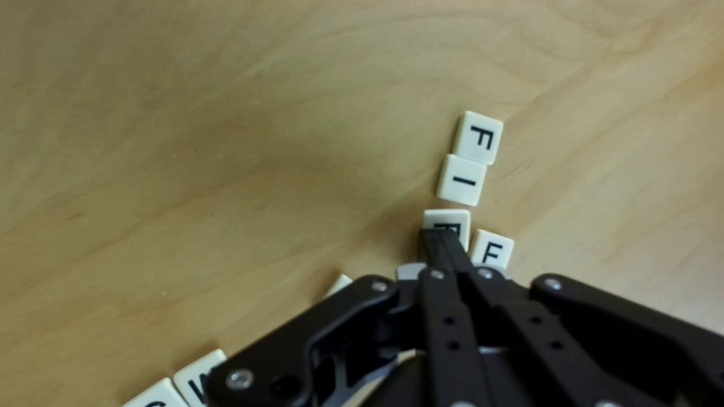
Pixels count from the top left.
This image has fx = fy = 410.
Given the small white square plastic tile @ 446,217 and the spot at pixel 70,253, return the one farther from the camera. Answer in a sentence.
Answer:
The small white square plastic tile @ 446,217 is more distant.
From this vantage point, how far off is the light-brown wooden table @ 226,112? Tell me briefly.
Answer:
Estimated at 5.7 inches.
What's the depth to the spot at pixel 83,62? Answer in a sentence.
Answer:
The camera is 5.1 inches from the spot at pixel 83,62.
What is the depth value of the spot at pixel 155,70? Answer in a sentence.
Answer:
I'd say 5.4 inches.
I'm trying to figure out if the spot at pixel 106,285 or the spot at pixel 702,46 is closer to the camera. Which? Answer in a sentence.
Answer:
The spot at pixel 106,285 is closer to the camera.
Quick one: depth of the spot at pixel 689,93? Tell me briefly.
Answer:
Roughly 8.1 inches.
I need to know if the spot at pixel 39,158 is closer than 3 inches to the camera. Write 1 for yes and 0 for no.
Answer:
0
